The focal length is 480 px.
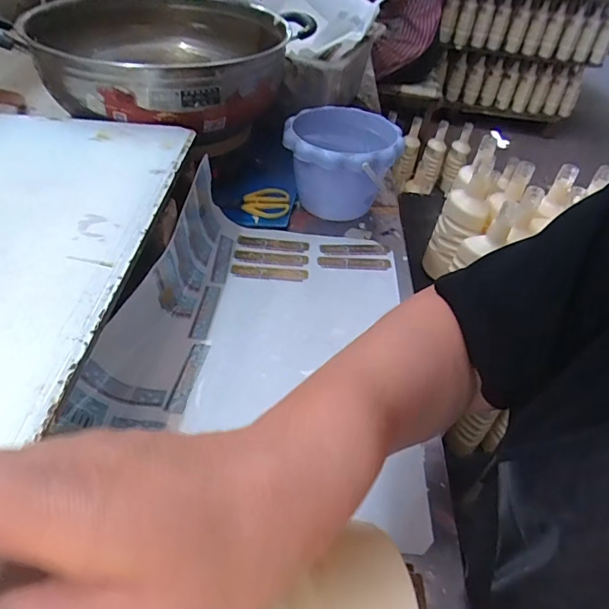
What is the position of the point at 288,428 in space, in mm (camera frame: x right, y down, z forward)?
(-7, 51, 197)

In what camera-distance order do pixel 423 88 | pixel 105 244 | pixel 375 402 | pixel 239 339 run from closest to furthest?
1. pixel 375 402
2. pixel 105 244
3. pixel 239 339
4. pixel 423 88

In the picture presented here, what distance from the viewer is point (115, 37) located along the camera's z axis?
0.707m

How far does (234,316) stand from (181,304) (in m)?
0.060

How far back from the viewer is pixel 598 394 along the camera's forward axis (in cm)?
24.3

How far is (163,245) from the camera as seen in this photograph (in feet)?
1.520

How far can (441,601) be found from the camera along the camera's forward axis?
344 millimetres

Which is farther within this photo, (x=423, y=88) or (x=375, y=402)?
(x=423, y=88)

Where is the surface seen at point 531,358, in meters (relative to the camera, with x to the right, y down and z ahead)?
(0.139, 0.033, 0.292)

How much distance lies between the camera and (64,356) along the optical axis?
1.022 feet

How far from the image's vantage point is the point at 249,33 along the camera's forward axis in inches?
28.10

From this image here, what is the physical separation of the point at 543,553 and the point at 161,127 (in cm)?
52.7

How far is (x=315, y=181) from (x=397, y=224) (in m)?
0.144

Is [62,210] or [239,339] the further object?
[239,339]

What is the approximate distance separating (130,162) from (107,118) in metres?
0.105

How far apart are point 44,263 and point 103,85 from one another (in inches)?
9.70

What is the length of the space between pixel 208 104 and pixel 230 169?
15.5cm

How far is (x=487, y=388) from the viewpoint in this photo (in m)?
0.313

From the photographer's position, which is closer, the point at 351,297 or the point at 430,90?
the point at 351,297

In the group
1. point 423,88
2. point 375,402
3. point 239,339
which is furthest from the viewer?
point 423,88

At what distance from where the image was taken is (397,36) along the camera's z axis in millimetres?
2455

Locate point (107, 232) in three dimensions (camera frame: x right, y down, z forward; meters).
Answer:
(-0.168, -0.061, 0.406)

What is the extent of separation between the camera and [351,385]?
0.227 meters
